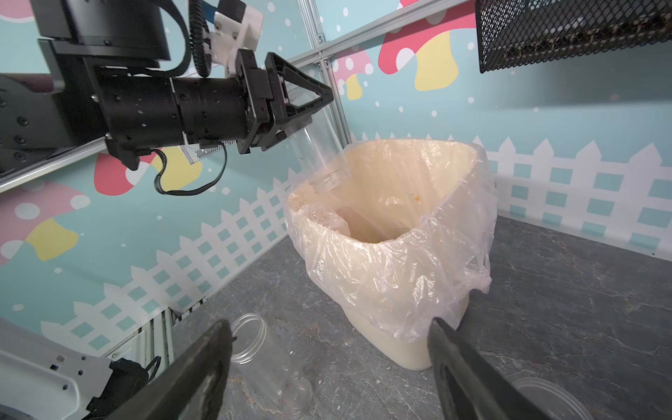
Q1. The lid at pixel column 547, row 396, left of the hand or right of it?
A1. Right!

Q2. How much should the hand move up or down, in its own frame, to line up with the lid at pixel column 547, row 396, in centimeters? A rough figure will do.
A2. Move the gripper 15 centimeters down.

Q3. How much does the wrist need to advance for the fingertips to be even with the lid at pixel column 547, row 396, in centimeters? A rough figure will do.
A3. Something like 6 centimeters.

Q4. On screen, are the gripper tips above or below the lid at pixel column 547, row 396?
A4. In the image, the gripper tips are above the lid at pixel column 547, row 396.

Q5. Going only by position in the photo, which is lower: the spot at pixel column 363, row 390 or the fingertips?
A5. The spot at pixel column 363, row 390 is lower in the photo.

